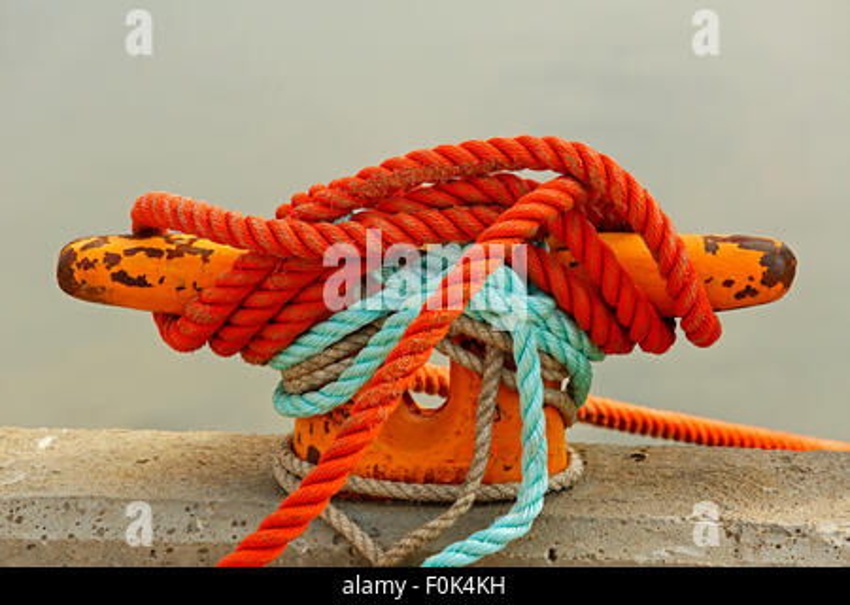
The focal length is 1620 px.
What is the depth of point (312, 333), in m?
1.100
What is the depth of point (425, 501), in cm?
112.2
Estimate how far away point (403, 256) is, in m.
1.088
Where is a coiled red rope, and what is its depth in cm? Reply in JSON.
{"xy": [427, 216], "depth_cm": 108.3}
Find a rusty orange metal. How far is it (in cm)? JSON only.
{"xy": [414, 426], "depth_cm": 111.6}
